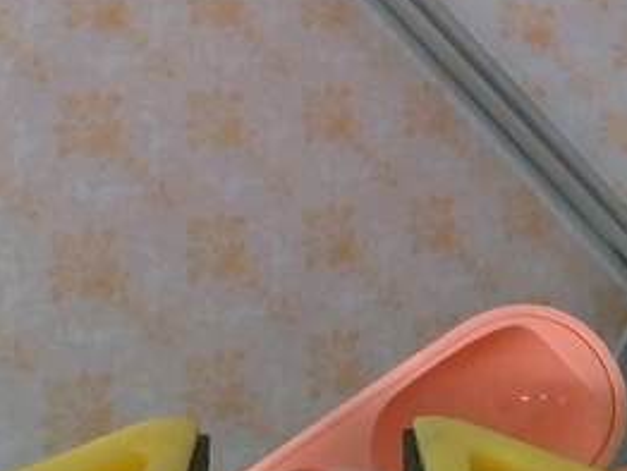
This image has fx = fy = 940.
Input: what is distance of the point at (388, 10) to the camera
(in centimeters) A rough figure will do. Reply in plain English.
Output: It's 76 centimeters away.
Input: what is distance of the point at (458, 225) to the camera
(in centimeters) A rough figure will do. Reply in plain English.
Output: It's 77 centimeters away.
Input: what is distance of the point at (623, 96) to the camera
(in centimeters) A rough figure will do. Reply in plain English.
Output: It's 72 centimeters away.
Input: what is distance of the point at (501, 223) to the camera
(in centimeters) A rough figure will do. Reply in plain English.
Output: It's 80 centimeters away.
